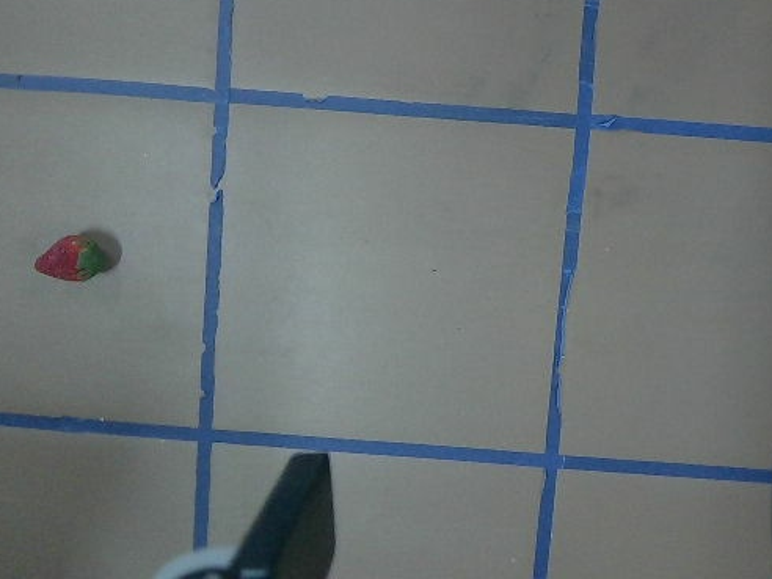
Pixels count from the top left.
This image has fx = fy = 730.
(1) For a 17 millimeters opening, is the strawberry at x=74, y=258 narrow enough?
a) Yes b) No
Solution: b) No
